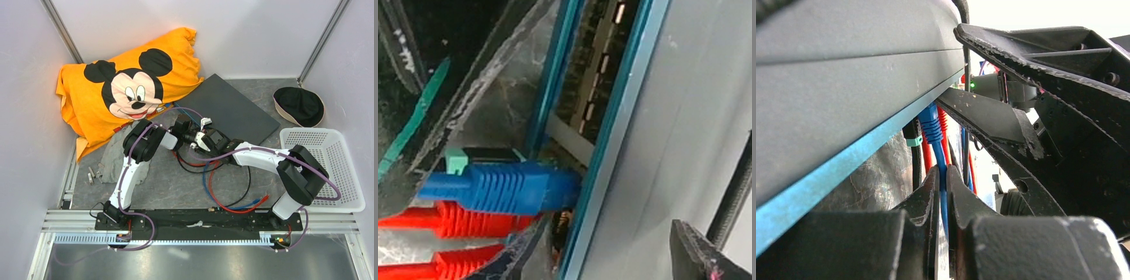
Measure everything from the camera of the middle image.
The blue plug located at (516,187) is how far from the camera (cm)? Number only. 13.6
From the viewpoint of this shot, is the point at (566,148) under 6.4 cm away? nope
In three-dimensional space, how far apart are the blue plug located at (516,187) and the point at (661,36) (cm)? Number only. 5.4
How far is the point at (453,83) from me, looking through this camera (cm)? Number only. 9.5
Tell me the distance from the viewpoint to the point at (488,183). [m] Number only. 0.132
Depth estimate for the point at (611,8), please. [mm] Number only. 137
